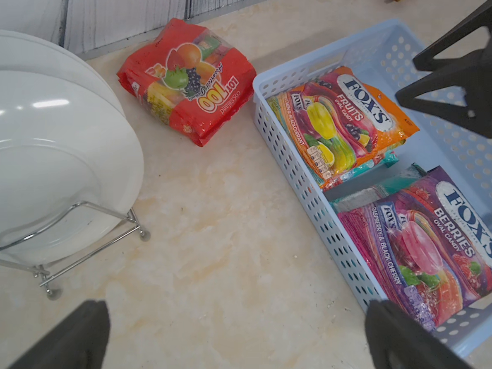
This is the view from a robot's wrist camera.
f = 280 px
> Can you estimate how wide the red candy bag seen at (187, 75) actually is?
0.151 meters
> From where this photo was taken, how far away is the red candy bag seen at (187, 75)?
0.383 meters
